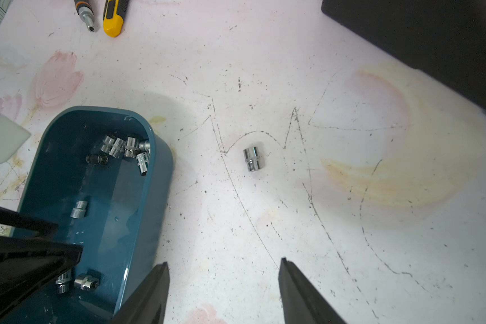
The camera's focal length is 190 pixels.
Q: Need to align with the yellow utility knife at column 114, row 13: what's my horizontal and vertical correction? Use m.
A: Left: 0.182 meters, up: 0.159 meters
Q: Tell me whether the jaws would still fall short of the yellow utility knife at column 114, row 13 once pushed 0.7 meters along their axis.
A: No
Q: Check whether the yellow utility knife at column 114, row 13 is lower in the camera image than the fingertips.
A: No
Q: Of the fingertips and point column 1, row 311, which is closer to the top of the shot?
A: The fingertips
